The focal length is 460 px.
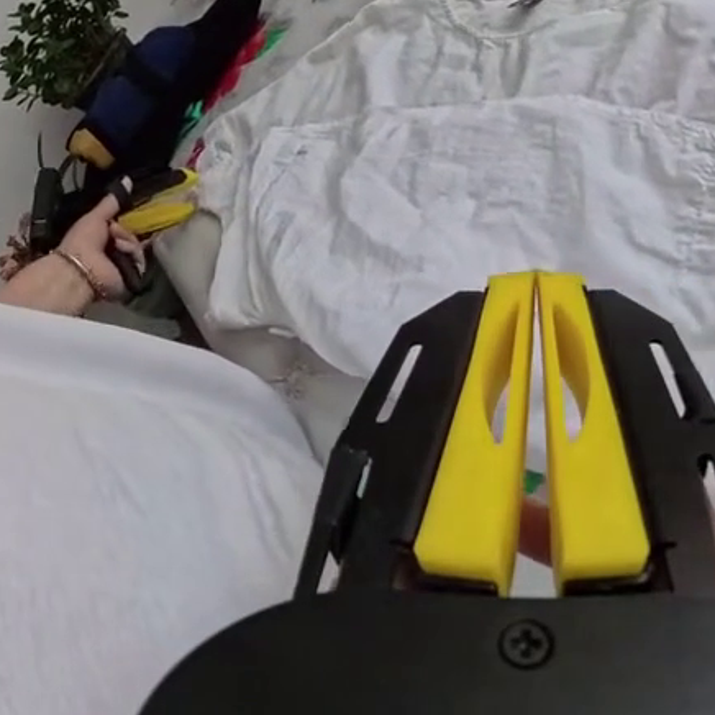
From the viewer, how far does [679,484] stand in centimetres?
5.8

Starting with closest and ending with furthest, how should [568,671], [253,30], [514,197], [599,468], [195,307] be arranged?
[568,671]
[599,468]
[514,197]
[195,307]
[253,30]

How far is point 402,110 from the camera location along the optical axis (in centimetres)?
41.7

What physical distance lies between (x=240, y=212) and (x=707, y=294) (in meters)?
0.526

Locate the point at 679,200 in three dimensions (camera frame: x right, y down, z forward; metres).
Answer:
(0.207, -0.102, 0.238)

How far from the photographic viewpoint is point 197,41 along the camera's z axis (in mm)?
776

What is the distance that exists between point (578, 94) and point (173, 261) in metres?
0.645

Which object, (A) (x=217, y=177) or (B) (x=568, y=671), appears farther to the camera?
(A) (x=217, y=177)

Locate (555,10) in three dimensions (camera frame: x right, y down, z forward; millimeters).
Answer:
(175, -347, 345)

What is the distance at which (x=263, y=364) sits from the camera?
508mm

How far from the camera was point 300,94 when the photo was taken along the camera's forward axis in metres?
0.605

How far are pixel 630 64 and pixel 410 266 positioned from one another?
24.5 cm

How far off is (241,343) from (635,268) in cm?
42.6

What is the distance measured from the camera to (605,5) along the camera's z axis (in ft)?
1.010

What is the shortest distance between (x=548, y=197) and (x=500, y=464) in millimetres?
279

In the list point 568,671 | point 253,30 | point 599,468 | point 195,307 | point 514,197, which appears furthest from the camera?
point 253,30

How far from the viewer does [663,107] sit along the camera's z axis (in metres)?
0.252

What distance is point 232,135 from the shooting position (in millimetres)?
713

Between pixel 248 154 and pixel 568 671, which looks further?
pixel 248 154

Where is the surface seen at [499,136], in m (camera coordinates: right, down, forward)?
(0.106, -0.176, 0.328)

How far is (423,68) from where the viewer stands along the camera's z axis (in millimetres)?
440

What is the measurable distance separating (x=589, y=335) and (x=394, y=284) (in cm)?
24.6

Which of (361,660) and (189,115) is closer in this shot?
(361,660)
